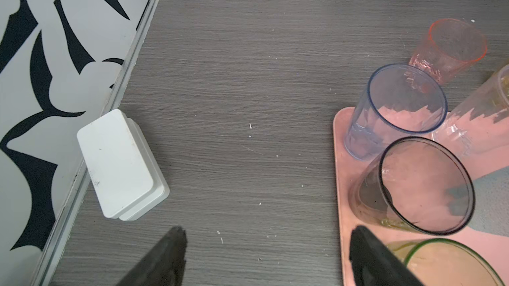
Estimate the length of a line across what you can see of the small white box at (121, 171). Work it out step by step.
Physical size ≈ 14.8 cm
Edges: (97, 119), (142, 214)
Size in the image = √((142 − 97)² + (214 − 119)²) = 105 px
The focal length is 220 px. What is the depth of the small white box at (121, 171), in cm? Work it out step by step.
Distance from the camera = focal length × physical size ÷ size in the image = 220 × 14.8 ÷ 105 = 31.0 cm
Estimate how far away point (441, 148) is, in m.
0.220
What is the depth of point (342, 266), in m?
0.292
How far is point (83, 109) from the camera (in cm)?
41.0
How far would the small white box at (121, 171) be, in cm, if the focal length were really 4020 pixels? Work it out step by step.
Distance from the camera = focal length × physical size ÷ size in the image = 4020 × 14.8 ÷ 105 = 566.6 cm
